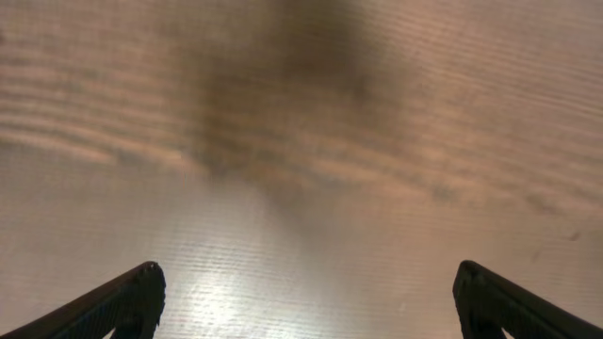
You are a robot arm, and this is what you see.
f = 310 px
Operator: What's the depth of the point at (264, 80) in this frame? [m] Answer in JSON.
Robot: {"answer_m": 0.210}
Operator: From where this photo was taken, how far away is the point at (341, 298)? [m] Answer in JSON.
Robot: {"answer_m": 0.218}
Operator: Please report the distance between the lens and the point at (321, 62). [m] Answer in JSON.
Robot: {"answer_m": 0.216}
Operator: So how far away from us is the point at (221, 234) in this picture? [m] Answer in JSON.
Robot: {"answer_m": 0.206}
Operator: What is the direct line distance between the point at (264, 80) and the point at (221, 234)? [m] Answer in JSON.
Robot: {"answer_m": 0.108}
